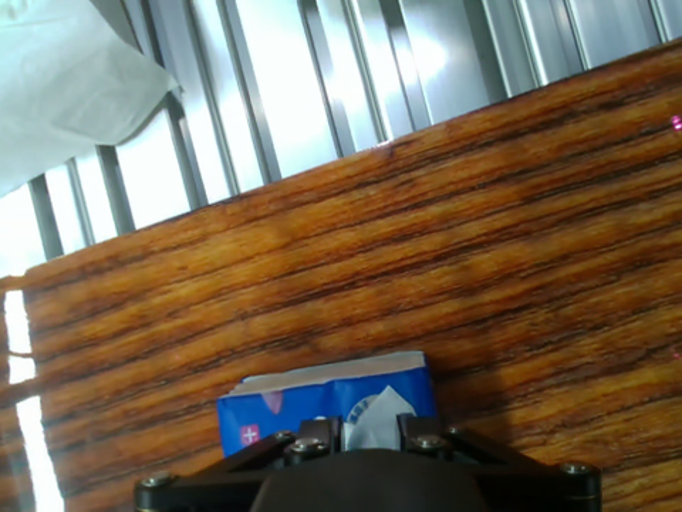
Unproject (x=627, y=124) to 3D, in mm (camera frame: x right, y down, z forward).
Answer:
(137, -63, 300)

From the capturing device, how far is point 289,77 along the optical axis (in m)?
0.33

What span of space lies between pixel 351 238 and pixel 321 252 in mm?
17

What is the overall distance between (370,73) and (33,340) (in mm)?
219

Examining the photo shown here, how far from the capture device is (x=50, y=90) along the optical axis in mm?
294

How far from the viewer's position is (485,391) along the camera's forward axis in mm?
309

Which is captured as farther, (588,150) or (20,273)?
(20,273)

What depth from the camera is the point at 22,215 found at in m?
0.34

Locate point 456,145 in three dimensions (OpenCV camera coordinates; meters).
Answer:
(0.057, -0.054, 0.312)

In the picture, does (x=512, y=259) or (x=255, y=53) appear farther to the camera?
(x=255, y=53)

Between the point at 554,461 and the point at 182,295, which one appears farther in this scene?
the point at 182,295

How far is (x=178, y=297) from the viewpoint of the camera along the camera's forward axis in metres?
0.33

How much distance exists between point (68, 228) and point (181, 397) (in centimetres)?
10.5

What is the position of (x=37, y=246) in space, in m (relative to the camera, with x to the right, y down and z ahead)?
(-0.156, -0.005, 0.343)

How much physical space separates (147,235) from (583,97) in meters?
0.23

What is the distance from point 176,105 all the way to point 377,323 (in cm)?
15.1

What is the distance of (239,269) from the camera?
327 millimetres

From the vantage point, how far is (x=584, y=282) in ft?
0.99

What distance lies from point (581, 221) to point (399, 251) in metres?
0.09

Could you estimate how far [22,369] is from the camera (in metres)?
0.34

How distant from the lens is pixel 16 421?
0.34 meters
